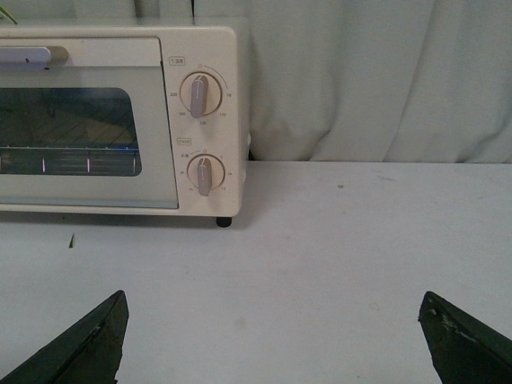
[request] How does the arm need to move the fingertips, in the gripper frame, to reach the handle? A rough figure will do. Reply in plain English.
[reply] I'd say 8 in to the left, 2 in up and 9 in forward.
